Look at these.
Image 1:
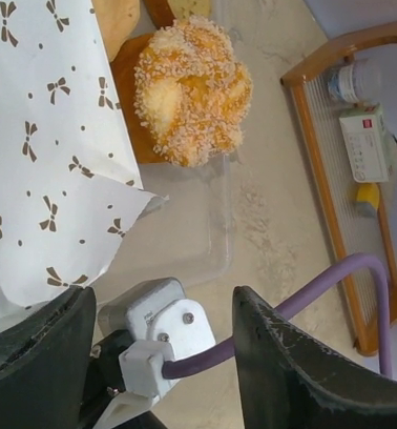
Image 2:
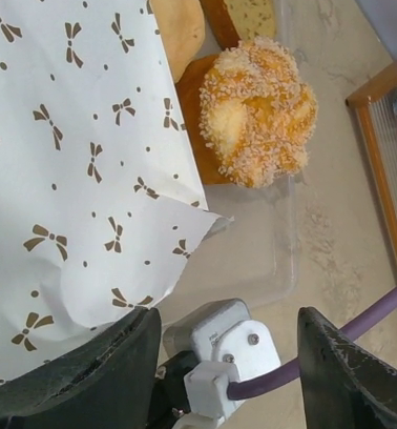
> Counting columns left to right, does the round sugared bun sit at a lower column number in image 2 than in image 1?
no
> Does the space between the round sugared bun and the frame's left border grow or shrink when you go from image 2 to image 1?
shrink
